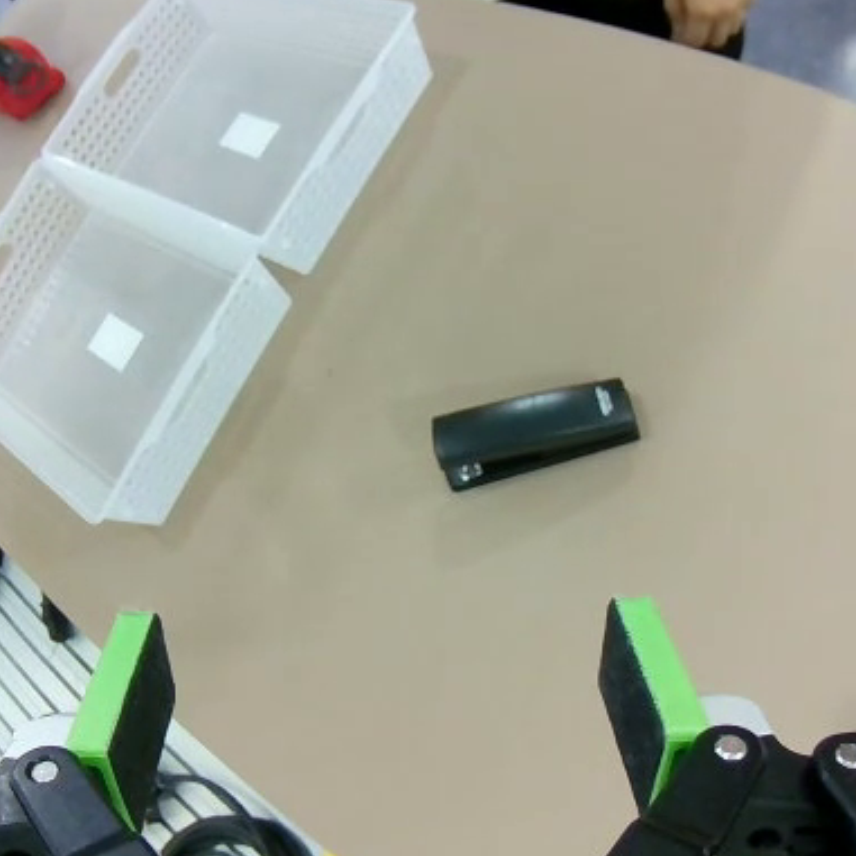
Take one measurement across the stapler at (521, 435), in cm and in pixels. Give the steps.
Actual span: about 11.4 cm
Opposite edges: (435, 457), (632, 408)
Span in pixels = sqrt((632 - 435)^2 + (457 - 408)^2) = 203 px
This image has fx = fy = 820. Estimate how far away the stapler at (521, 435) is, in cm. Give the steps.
Depth = focal length * actual span / span in pixels = 820 * 11.4 / 203 = 46.0 cm
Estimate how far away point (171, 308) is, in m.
0.638
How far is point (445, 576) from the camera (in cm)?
48.4
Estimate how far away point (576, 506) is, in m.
0.467
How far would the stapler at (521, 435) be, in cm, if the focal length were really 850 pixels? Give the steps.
Depth = focal length * actual span / span in pixels = 850 * 11.4 / 203 = 47.7 cm
